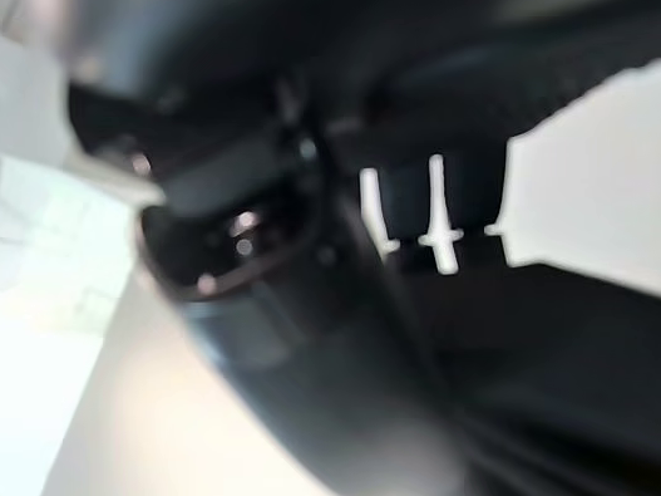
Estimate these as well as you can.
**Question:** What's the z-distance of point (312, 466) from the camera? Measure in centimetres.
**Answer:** roughly 7.8 cm

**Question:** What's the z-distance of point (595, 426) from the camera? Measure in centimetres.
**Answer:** roughly 7.2 cm

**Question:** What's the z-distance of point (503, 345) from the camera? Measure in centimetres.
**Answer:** roughly 8.3 cm

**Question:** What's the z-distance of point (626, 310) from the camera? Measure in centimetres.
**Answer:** roughly 8.0 cm

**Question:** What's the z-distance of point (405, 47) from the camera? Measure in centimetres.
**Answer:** roughly 5.6 cm

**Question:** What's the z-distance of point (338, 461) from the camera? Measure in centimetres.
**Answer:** roughly 7.7 cm

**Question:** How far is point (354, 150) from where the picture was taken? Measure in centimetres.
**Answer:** roughly 7.2 cm

